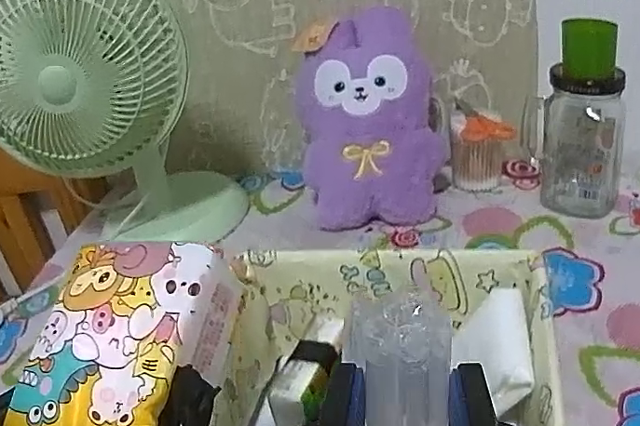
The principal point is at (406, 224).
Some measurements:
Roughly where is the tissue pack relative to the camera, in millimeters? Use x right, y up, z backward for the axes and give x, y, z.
-69, -25, -121
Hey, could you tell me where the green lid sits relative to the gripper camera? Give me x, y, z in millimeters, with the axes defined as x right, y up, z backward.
162, 162, -461
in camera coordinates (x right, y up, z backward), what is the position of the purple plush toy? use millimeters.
-33, 108, -522
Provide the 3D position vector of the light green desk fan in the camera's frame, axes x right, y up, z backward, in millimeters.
-258, 121, -392
